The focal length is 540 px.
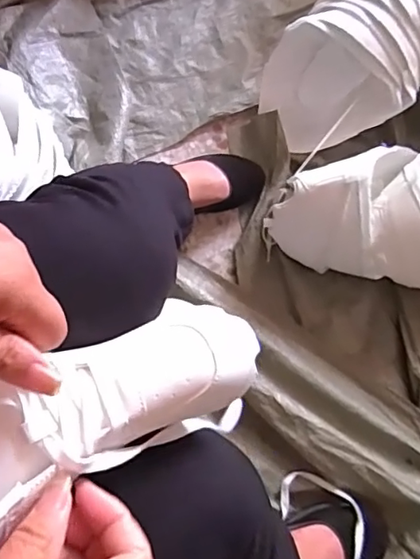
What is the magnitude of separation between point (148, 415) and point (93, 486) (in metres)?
0.046

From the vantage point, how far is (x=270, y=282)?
84.1 cm

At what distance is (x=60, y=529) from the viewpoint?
262mm

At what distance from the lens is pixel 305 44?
32.51 inches

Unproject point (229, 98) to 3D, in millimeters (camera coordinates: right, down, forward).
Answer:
(29, -305, 882)

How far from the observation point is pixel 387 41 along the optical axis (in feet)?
2.654

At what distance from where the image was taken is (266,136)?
2.807ft

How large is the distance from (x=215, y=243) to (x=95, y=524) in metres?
0.595

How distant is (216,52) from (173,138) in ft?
0.596

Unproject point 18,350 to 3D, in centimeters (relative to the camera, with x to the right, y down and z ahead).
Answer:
(-9.4, 3.4, 25.5)

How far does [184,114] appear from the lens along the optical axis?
872mm

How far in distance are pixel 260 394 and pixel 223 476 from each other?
0.438 meters

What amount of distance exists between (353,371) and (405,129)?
1.232 feet

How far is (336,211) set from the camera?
776 millimetres

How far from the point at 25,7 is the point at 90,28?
11.9 centimetres

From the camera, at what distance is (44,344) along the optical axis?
27.7 centimetres

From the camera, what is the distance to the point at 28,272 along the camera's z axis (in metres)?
0.253

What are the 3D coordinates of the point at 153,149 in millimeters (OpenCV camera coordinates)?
(-94, -215, 854)

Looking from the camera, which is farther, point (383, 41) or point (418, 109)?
point (418, 109)
